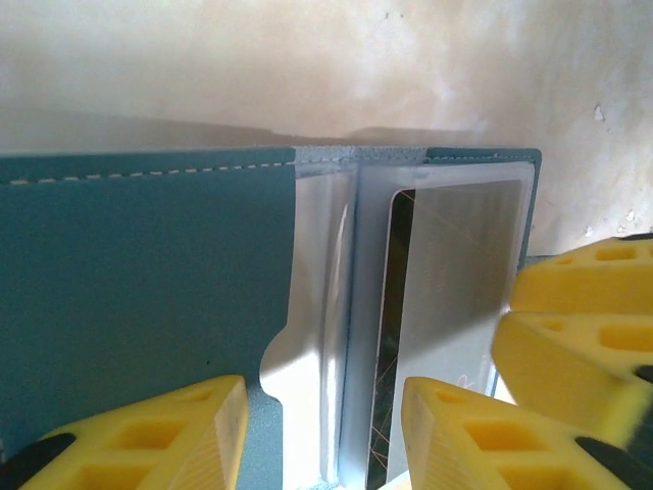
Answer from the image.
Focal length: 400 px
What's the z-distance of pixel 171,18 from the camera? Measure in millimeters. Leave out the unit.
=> 68
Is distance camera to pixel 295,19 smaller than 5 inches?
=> Yes
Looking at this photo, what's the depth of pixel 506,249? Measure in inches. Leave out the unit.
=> 5.0
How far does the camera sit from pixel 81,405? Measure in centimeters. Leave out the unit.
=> 7.1
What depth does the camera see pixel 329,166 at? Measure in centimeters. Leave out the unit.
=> 9.2
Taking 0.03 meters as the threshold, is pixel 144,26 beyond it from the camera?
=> Yes
